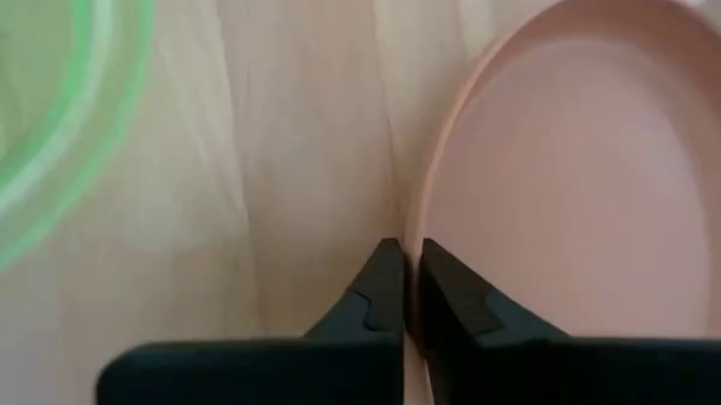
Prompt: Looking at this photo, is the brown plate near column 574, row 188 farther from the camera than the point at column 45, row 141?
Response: Yes

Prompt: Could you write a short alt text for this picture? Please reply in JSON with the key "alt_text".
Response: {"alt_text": "Close-up of black gripper fingers at the rim of a pink dish on a light wooden surface, with part of a translucent green item at the upper left."}

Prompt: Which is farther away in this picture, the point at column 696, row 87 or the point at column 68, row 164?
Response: point at column 696, row 87

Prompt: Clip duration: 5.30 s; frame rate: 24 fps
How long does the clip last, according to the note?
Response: The clip lasts 5.30 s.

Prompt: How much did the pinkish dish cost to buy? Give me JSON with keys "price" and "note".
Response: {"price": null, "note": "The photo doesn't show what the dish cost, so I can't tell."}

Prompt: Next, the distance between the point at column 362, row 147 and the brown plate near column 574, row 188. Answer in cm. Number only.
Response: 8.3

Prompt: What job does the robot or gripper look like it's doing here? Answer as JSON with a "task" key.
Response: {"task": "Gripping a pink dish by its rim, seemingly to pick it up or set it down"}

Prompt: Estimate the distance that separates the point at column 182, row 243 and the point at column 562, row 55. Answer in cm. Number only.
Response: 14.3

